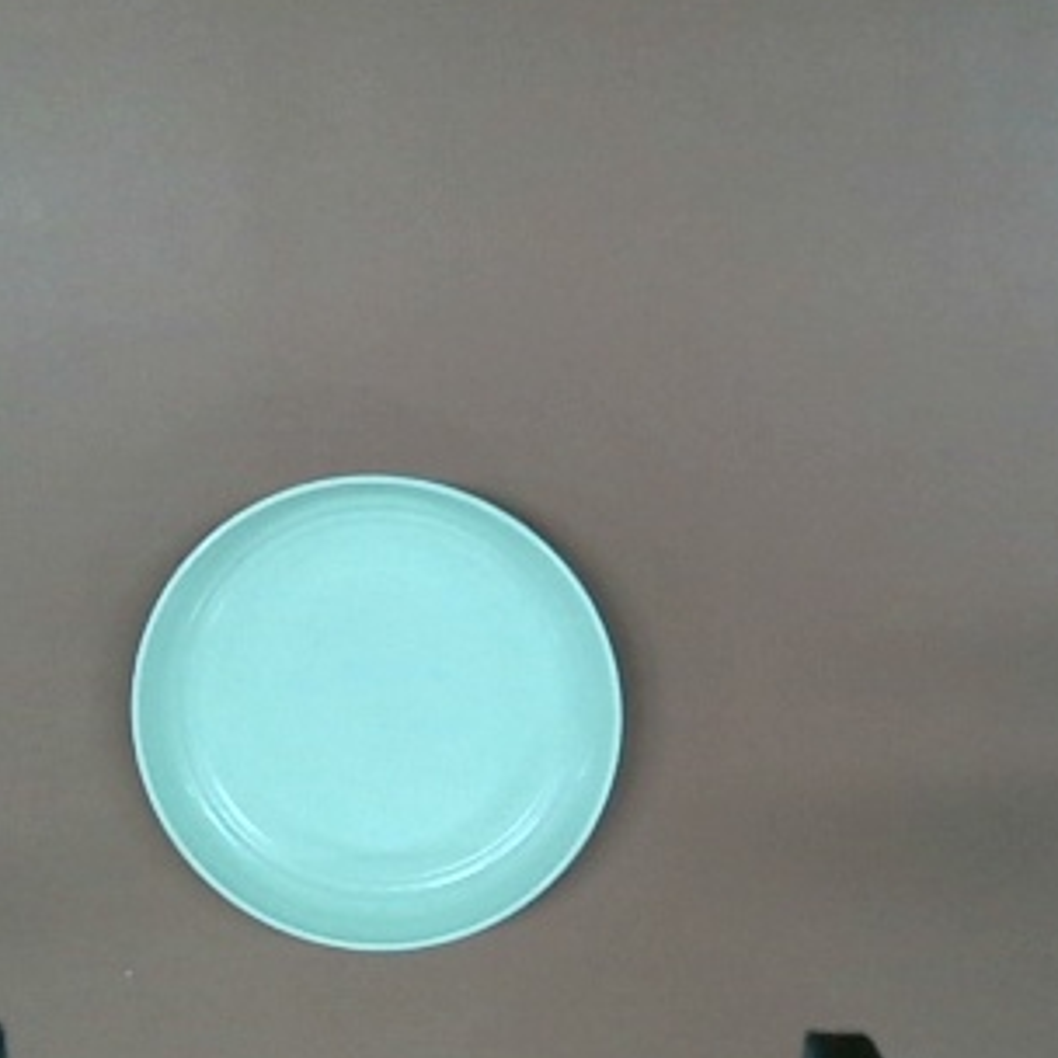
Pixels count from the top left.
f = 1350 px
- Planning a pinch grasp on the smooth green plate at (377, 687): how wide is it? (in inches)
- 7.8 inches
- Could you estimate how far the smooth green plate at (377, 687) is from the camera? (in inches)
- 22.1 inches
